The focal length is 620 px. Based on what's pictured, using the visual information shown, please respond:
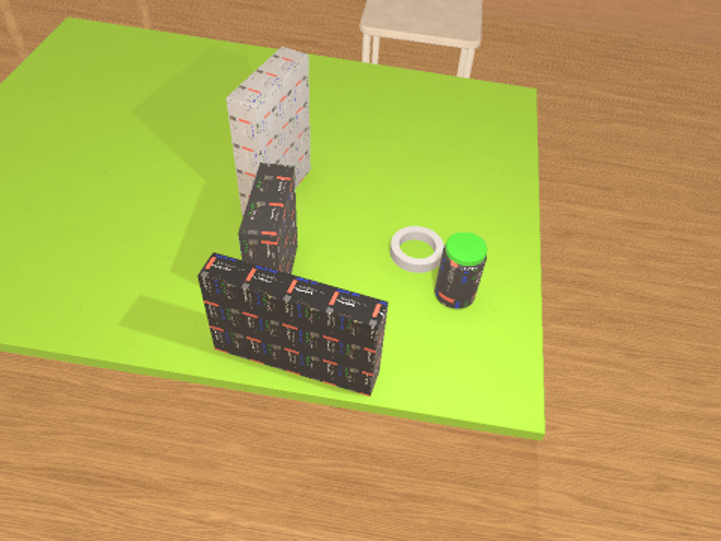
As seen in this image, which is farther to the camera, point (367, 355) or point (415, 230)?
point (415, 230)

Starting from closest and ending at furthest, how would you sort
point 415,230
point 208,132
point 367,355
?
point 367,355
point 415,230
point 208,132

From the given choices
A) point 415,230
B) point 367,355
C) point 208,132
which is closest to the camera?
point 367,355

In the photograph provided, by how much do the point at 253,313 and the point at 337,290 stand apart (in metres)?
0.14

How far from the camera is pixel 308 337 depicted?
0.97 meters

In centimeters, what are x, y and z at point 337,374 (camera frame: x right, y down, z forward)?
(-3.9, 17.4, 102.8)

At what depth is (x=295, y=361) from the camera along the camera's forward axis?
3.408 ft

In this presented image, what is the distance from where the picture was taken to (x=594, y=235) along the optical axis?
2.25 m

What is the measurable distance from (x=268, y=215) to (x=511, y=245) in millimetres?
546

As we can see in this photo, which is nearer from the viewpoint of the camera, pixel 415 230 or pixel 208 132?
pixel 415 230

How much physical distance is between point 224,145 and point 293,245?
0.41 metres

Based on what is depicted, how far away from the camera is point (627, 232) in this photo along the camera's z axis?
2271 millimetres

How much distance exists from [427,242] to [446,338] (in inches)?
9.63

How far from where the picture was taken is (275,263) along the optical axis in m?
1.05

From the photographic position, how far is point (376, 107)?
1.61 m

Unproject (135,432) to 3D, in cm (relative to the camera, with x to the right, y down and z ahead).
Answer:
(-59.7, 43.0, 166.1)

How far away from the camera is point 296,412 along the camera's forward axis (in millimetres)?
1719

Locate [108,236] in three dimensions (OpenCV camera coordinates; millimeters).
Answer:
(-501, -67, 1263)

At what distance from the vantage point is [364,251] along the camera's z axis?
4.167 feet

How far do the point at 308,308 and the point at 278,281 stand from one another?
6.8cm

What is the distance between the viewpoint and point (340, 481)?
5.220ft

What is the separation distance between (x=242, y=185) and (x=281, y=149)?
0.348 feet
